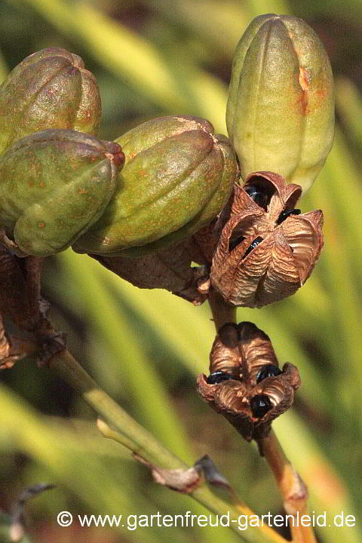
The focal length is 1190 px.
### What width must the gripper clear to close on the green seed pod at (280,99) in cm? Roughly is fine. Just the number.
2

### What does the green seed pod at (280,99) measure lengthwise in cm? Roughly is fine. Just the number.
3

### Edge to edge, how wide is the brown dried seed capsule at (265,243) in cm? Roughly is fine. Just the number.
2

